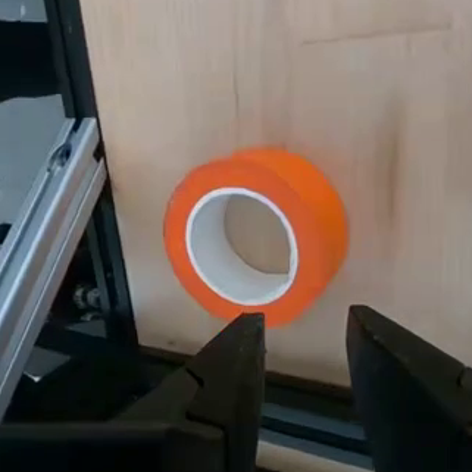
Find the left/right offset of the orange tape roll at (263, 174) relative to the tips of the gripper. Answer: 0.9cm left
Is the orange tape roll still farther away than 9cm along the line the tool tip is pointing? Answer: no
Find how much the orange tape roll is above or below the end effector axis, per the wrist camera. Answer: 2.4cm up
